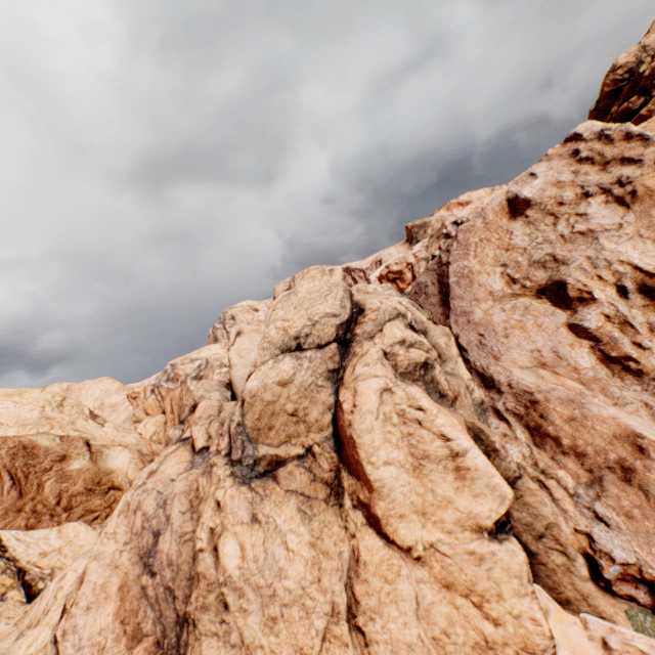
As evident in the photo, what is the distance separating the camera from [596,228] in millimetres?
6383

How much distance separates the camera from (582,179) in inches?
275

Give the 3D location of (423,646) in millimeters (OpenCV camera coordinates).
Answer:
(1217, 4053, 4164)

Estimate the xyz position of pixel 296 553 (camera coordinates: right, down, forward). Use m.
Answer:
(-0.52, 3.75, 5.44)

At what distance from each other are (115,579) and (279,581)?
11.3 feet

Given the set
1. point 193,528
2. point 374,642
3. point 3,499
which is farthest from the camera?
point 3,499

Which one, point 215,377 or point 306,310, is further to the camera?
point 215,377

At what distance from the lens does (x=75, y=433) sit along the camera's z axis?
35.9 metres

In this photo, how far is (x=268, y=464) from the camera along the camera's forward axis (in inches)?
277

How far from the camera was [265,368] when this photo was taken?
23.6 ft

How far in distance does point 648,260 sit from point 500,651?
6.38m

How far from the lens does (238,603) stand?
214 inches

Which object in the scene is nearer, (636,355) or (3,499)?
(636,355)

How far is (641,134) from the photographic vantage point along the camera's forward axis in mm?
6402

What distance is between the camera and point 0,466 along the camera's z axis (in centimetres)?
2427

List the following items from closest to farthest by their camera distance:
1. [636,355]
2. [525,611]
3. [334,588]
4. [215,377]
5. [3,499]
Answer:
[525,611]
[334,588]
[636,355]
[3,499]
[215,377]

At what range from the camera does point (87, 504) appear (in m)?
27.7

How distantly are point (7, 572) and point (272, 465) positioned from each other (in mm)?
25569

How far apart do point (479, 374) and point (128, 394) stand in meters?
80.0

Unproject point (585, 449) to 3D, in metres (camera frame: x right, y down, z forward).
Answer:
(4.39, 2.08, 5.57)

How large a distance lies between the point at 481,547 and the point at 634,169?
288 inches

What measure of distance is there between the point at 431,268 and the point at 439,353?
105 inches

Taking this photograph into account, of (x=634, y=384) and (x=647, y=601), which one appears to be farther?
(x=634, y=384)
